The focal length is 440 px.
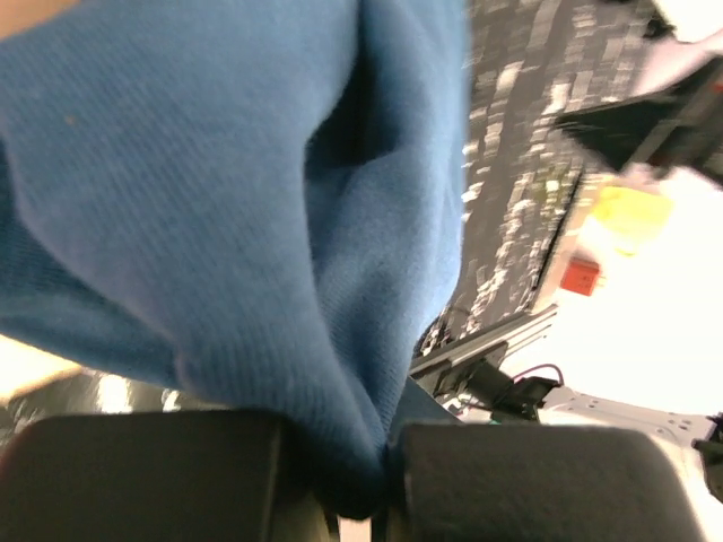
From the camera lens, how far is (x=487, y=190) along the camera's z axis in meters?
0.52

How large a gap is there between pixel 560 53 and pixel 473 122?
158 millimetres

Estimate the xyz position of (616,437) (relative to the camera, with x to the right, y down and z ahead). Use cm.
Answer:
(1.9, 1.2, 3.2)

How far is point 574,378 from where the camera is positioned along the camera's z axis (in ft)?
3.12

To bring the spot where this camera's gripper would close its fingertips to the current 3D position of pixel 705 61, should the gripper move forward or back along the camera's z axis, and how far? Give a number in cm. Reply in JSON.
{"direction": "forward", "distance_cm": 15.2}

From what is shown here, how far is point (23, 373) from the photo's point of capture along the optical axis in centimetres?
25.9

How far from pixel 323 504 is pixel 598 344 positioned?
975 mm

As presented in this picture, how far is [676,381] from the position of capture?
0.81m

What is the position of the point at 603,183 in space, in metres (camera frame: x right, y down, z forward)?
(0.414, -0.158, 0.753)

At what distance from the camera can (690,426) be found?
485 millimetres

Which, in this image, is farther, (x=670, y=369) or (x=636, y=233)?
(x=670, y=369)

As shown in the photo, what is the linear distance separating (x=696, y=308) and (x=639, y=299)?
0.09 m

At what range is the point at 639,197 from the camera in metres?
0.74

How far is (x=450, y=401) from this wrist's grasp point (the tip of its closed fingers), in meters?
0.61

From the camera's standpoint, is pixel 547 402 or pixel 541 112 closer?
pixel 541 112

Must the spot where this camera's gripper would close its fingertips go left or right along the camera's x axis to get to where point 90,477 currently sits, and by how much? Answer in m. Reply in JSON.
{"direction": "left", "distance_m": 0.017}

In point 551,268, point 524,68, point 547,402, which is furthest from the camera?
point 551,268

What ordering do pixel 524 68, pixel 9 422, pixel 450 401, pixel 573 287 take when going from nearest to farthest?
pixel 9 422, pixel 524 68, pixel 450 401, pixel 573 287

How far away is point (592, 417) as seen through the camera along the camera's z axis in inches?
22.45

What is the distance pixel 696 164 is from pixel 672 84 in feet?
0.23

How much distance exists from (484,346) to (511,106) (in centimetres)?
39.9

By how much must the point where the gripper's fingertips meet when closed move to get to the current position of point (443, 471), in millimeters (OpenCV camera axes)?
(8, -5, -118)

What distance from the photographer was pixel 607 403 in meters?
0.57

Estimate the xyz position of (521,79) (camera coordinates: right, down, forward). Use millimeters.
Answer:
(169, -209, 467)

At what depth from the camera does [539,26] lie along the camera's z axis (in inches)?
17.57

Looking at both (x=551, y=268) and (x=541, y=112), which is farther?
(x=551, y=268)

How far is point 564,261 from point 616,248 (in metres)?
0.12
